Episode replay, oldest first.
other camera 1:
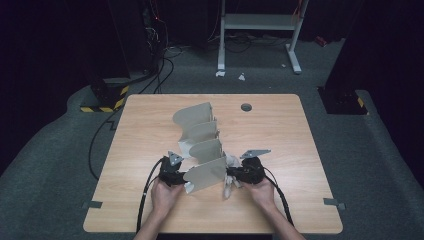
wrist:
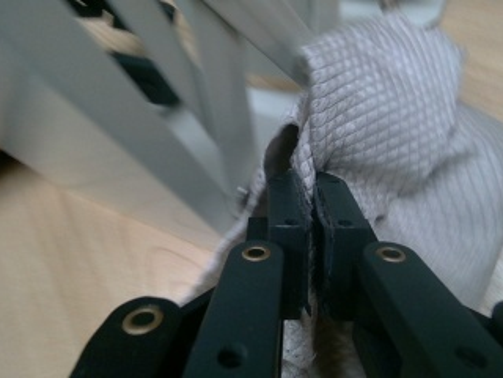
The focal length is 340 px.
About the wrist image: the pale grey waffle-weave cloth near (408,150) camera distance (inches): 4.0
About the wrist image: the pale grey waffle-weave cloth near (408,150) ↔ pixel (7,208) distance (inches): 8.6
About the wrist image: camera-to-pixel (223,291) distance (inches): 2.4
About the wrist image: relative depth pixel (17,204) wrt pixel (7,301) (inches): 1.4
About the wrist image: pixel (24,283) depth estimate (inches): 6.8
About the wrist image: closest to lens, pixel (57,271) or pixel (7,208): pixel (57,271)
